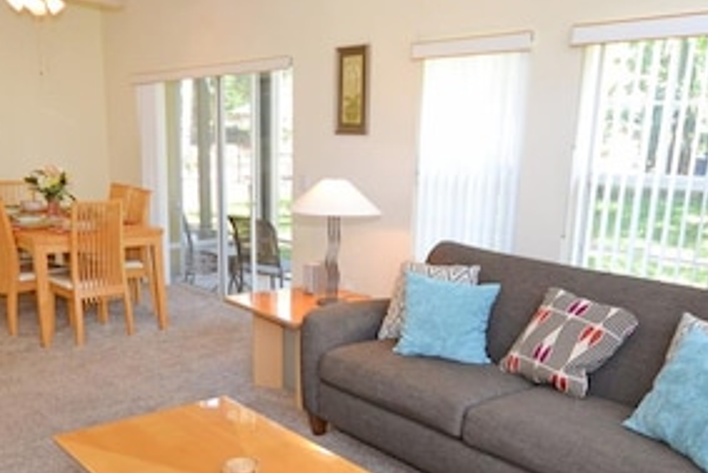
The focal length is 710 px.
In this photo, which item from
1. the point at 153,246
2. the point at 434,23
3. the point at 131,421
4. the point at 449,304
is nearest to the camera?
the point at 131,421

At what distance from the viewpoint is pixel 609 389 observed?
9.23 ft

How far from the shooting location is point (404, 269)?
3486mm

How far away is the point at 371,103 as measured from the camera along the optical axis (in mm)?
4540

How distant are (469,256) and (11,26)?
5.23 metres

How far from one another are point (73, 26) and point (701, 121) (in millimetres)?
5938

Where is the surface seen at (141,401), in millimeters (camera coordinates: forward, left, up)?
(3682, 1142, -892)

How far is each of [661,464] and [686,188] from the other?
1486mm

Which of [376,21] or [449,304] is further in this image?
[376,21]

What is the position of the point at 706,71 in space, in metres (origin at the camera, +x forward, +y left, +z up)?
(3.16, -1.48, 0.68)

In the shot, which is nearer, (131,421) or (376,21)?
(131,421)

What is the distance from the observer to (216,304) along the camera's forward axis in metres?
5.84

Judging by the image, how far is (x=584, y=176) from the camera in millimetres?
3567

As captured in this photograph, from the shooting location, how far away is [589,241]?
358 cm

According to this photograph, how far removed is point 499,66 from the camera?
3934 millimetres

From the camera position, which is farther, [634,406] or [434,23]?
[434,23]

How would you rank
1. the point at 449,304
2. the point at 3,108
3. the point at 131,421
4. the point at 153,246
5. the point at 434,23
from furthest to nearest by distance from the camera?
the point at 3,108 > the point at 153,246 > the point at 434,23 > the point at 449,304 > the point at 131,421

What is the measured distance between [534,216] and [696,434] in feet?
5.67

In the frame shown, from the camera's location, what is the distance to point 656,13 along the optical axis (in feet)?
10.7

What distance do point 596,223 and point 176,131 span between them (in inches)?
170

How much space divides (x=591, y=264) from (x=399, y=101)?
1.55 m

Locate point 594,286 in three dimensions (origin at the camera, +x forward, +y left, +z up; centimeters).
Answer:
(307, -101, -23)

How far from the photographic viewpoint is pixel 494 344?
3244 millimetres
